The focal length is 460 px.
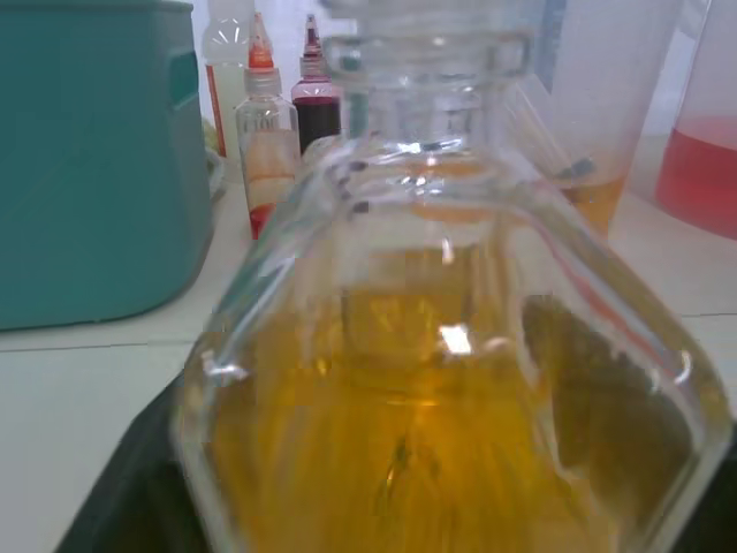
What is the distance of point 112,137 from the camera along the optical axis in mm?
209

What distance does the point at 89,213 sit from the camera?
0.717 feet

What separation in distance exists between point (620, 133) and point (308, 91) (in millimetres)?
228

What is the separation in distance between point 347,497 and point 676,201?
16.60 inches

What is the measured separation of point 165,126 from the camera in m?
0.226

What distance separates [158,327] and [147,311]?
0.75 inches

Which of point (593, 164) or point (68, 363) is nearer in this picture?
point (68, 363)

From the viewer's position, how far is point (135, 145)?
216 mm

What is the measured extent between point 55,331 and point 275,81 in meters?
0.196

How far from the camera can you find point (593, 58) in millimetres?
258

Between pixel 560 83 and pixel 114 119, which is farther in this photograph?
pixel 560 83

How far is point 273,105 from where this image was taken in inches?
11.49

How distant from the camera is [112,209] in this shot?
0.222 meters

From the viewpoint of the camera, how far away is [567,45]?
9.97 inches

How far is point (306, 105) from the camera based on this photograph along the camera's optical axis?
1.166 ft

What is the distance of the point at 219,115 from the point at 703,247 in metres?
0.426

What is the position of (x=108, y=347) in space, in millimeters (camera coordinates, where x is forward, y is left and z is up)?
(236, 137, -39)

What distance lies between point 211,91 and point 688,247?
1.405ft

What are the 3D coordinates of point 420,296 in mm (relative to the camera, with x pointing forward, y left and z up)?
(109, -12, -5)

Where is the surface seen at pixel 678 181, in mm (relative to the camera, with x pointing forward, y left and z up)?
(366, -252, 75)
